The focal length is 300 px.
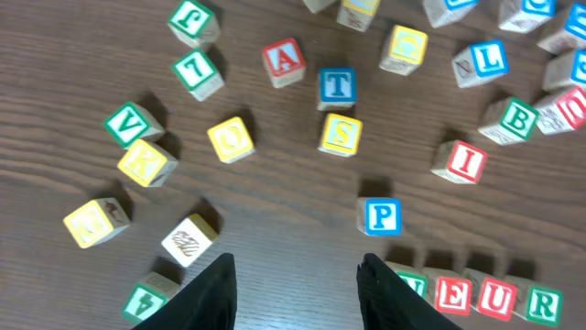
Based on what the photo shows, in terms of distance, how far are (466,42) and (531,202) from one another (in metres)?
0.17

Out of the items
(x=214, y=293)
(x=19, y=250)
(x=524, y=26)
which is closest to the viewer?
(x=214, y=293)

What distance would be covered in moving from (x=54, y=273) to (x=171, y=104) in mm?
186

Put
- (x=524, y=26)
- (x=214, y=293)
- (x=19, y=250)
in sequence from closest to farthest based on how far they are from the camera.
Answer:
(x=214, y=293)
(x=19, y=250)
(x=524, y=26)

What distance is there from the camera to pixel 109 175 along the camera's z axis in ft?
0.90

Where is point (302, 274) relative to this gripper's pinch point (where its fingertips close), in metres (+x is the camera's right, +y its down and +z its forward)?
(0.008, 0.068, 0.181)

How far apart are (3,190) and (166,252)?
15.9cm

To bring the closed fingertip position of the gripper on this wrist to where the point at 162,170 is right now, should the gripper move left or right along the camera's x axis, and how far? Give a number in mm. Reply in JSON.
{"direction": "left", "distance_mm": 113}

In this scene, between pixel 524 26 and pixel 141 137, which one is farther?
pixel 524 26

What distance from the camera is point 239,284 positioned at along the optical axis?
10.75 inches

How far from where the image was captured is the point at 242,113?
0.926 ft

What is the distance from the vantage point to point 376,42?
0.958 ft

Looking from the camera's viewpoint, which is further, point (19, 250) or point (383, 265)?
point (19, 250)

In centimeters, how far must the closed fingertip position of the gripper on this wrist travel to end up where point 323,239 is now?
18.9

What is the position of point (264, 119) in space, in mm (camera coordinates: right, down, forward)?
(-29, -43, 283)

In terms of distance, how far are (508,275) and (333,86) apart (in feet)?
0.81

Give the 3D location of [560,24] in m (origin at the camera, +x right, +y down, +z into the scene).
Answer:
(0.248, -0.132, 0.276)

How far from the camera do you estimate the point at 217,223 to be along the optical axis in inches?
10.84

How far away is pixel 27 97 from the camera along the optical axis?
27.4 cm

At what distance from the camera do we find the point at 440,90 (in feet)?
0.96

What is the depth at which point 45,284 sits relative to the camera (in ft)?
0.87

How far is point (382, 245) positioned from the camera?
0.28 meters

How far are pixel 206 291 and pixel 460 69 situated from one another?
0.31 meters

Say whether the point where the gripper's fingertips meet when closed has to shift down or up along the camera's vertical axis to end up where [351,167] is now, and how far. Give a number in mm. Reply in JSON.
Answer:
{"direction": "up", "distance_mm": 32}

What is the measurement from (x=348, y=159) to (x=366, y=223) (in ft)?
0.21

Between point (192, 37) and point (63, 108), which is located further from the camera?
point (63, 108)

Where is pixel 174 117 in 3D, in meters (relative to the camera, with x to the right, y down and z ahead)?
(-0.113, -0.045, 0.279)
